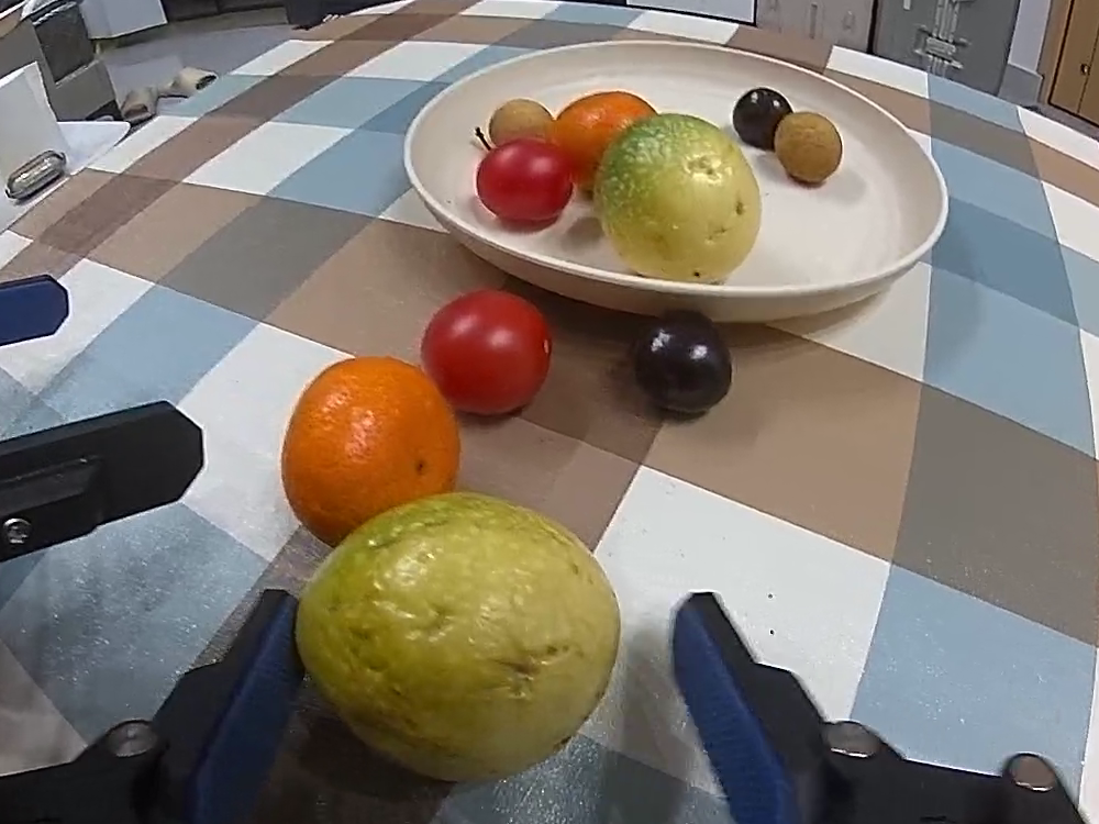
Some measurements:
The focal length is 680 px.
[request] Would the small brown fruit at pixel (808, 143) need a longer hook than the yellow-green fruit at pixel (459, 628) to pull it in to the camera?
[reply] yes
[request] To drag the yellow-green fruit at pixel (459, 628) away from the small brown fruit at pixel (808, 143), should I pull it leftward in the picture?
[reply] yes
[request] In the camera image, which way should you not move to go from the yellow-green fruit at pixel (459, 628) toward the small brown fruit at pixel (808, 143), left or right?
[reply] left
